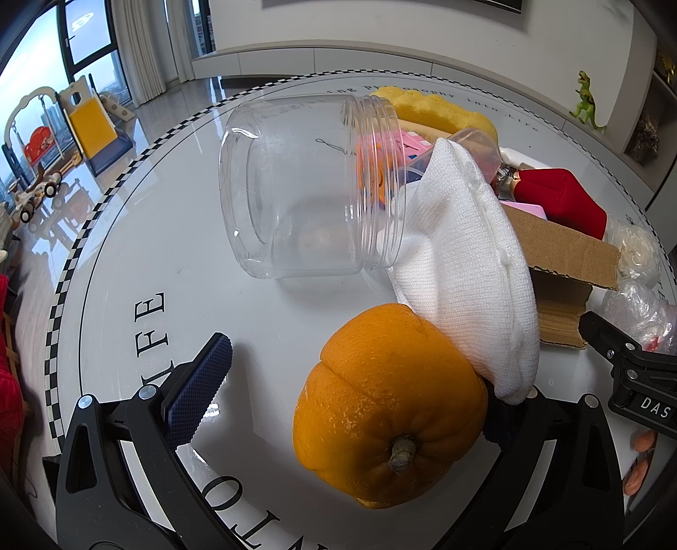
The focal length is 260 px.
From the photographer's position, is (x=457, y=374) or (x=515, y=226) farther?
(x=515, y=226)

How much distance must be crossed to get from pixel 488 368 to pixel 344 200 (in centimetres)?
6.9

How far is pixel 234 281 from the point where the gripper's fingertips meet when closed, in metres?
0.063

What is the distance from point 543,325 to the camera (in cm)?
10.9

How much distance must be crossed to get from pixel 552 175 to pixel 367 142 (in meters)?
0.121

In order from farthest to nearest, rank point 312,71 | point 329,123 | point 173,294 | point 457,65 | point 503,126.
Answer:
point 312,71 → point 457,65 → point 503,126 → point 173,294 → point 329,123

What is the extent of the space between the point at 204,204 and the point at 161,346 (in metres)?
0.105

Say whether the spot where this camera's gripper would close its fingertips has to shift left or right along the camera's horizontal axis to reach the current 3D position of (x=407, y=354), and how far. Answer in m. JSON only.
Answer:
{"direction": "right", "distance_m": 0.018}

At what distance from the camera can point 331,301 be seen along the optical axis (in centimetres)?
12.6

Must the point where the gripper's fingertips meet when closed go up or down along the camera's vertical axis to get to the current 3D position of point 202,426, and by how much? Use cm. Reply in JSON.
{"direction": "down", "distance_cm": 3.4}

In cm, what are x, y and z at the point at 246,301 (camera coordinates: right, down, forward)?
(-4.7, 1.6, 12.5)

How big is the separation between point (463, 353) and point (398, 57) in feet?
4.270

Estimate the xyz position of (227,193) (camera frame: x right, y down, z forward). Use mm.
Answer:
(-40, -27, 84)

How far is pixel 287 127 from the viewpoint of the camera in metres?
0.080

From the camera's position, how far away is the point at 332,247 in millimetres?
96

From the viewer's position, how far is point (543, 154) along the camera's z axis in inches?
9.44

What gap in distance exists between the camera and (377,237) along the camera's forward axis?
0.307 ft

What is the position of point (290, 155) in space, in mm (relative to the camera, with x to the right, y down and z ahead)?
(-17, -38, 80)

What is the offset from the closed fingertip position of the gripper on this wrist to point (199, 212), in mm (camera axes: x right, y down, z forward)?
(-99, -76, 32)

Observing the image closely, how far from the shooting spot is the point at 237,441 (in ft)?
0.285

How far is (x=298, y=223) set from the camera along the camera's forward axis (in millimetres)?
89

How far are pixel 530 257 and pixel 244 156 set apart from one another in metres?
0.116

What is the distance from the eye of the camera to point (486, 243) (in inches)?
2.53

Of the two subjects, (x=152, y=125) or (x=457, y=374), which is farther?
(x=152, y=125)

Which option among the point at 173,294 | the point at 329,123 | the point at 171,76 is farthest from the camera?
the point at 171,76

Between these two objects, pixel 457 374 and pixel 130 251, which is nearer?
pixel 457 374

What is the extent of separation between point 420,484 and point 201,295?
5.17 inches
